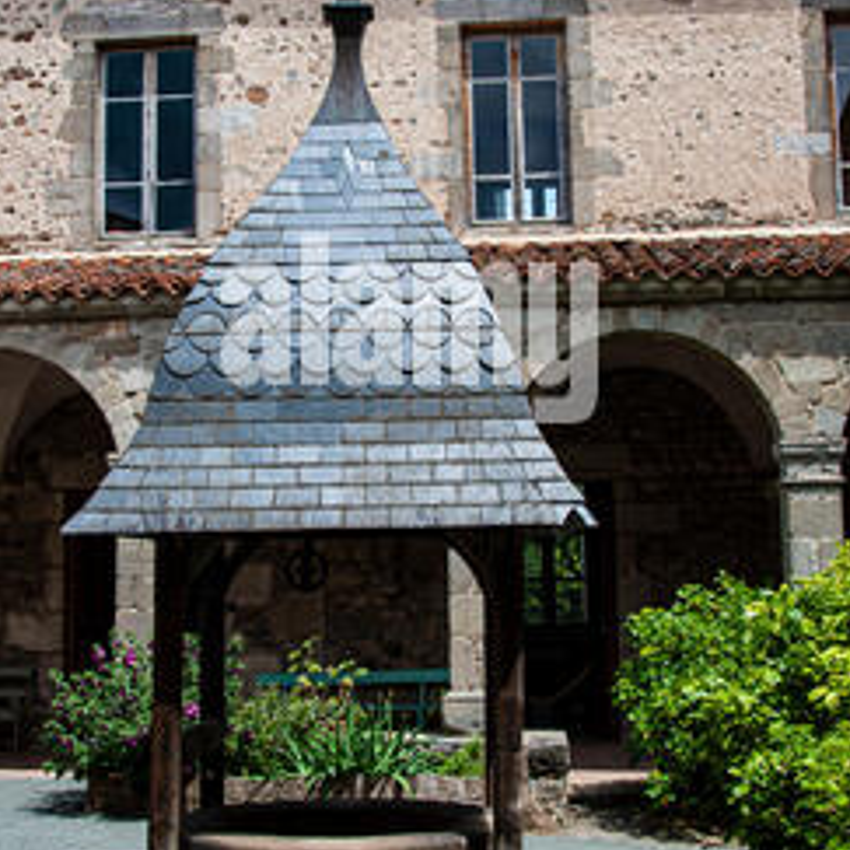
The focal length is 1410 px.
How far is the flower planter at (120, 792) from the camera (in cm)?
818.8
